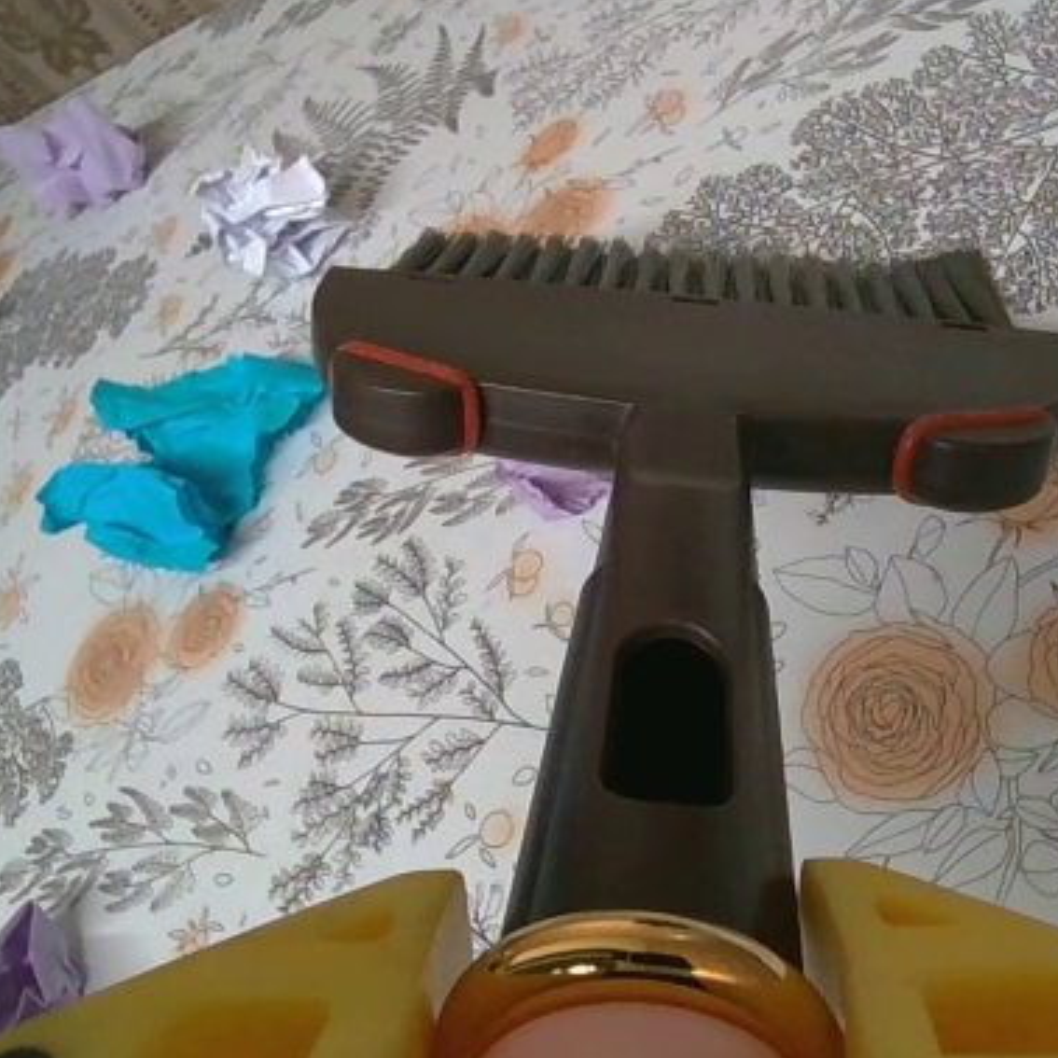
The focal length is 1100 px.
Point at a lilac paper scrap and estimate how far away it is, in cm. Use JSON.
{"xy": [82, 160], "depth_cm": 52.0}
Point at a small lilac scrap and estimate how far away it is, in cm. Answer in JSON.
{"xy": [549, 496], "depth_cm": 29.4}
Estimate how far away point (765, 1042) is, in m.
0.073
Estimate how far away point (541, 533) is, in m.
0.294
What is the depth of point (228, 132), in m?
0.506
